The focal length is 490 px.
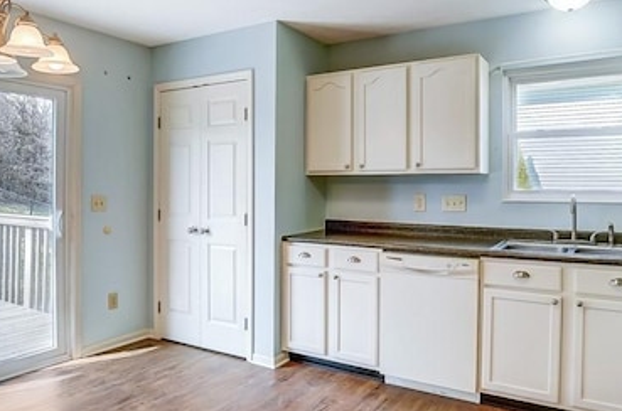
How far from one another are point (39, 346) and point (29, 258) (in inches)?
24.4

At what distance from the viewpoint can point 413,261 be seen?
305 centimetres

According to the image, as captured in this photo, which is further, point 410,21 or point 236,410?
point 410,21

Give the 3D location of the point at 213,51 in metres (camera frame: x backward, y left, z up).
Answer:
(-3.71, 0.75, 1.20)

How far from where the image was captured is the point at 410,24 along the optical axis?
3456 millimetres

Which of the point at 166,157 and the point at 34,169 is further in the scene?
the point at 166,157

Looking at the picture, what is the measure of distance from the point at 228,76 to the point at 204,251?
53.5 inches

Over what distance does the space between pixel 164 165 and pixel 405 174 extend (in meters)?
1.97

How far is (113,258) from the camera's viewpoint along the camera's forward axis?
12.7 ft

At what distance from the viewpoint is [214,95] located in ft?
12.2

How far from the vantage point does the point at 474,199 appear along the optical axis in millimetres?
3442

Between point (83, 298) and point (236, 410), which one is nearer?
point (236, 410)

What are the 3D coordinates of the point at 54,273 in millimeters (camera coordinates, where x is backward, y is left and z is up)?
(-3539, 1823, -477)

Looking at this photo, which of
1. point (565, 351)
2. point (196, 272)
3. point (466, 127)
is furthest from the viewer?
point (196, 272)

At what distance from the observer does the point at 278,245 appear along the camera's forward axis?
3509mm

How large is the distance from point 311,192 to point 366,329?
1.16m

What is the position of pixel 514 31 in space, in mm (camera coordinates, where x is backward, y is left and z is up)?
(-3237, -1392, 1194)

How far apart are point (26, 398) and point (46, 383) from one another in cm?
22

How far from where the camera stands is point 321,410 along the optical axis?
2856mm

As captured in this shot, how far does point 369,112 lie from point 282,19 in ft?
2.95

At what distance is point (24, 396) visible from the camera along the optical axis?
3.01 metres

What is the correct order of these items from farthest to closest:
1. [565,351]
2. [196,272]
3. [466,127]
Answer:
[196,272]
[466,127]
[565,351]

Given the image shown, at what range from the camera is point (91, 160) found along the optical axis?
3.67 meters
